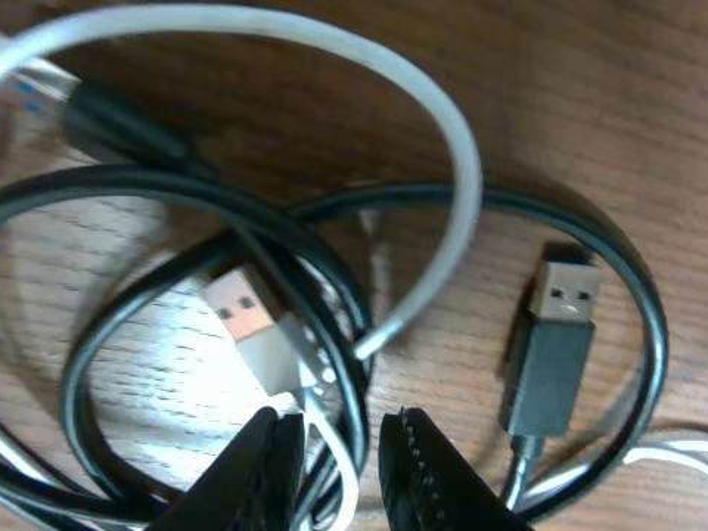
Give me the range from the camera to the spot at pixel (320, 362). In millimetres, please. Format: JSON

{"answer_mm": 89}

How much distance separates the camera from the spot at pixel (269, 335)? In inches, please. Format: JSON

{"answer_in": 3.4}

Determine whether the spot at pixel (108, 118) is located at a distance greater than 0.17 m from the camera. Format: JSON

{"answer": false}

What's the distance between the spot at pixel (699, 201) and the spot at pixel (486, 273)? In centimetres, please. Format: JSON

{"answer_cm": 4.5}

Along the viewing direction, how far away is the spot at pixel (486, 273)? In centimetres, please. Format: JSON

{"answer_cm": 10.1}

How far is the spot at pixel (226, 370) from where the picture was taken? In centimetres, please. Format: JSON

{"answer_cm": 10.4}

